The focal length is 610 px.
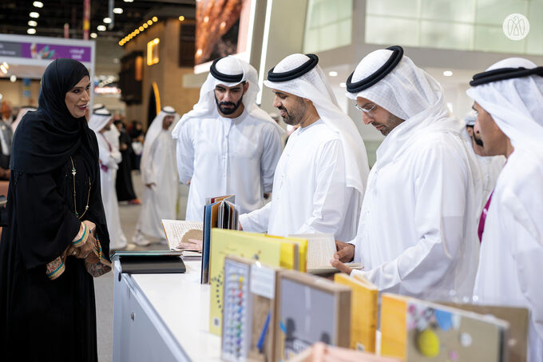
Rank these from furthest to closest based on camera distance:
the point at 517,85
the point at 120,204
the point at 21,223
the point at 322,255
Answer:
the point at 120,204 > the point at 21,223 > the point at 322,255 > the point at 517,85

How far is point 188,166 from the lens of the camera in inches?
176

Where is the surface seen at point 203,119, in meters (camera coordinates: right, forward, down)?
(-0.47, 4.23, -0.43)

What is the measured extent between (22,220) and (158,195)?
5615mm

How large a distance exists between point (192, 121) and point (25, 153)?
1.80 m

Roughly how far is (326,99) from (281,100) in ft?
0.79

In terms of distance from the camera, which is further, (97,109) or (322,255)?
(97,109)

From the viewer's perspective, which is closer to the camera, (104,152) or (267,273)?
(267,273)

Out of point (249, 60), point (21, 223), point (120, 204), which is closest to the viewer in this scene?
point (21, 223)

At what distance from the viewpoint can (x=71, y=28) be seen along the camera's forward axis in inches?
1052

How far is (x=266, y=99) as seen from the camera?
6820mm

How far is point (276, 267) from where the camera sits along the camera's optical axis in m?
1.41

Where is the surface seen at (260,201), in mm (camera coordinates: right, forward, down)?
(-75, 4230, 144)

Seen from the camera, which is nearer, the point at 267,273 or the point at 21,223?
the point at 267,273

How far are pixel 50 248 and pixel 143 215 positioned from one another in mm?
5546

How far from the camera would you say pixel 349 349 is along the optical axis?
46.2 inches

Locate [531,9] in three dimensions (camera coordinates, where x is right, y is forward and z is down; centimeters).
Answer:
(239, 559, -157)

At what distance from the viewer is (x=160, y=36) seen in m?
17.9

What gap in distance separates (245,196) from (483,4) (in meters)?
3.52

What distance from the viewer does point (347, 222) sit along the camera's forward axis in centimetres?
292

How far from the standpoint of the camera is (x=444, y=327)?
3.65 feet

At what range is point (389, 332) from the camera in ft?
4.18

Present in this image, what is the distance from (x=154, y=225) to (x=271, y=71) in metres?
5.31
